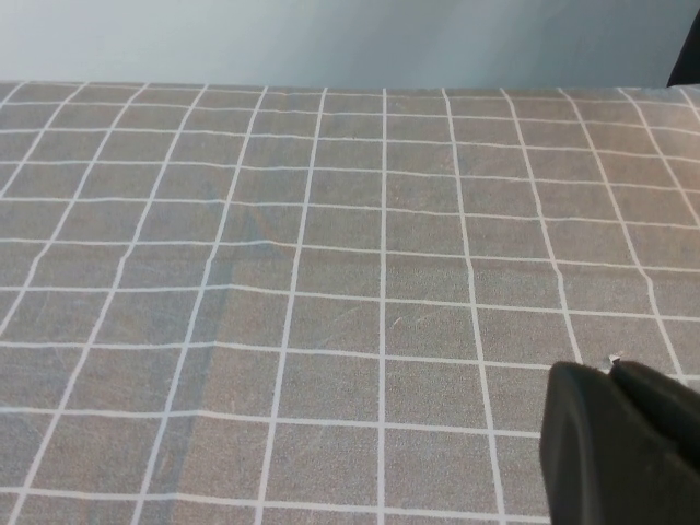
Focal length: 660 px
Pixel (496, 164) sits 0.54 m from the camera.
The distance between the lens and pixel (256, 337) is 0.39 m.
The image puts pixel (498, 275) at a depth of 0.44 m.
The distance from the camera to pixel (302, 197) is 0.50 m.
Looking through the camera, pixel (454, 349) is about 0.39 m away.
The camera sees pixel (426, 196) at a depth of 0.50 m.
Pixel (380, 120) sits 0.59 m from the camera.
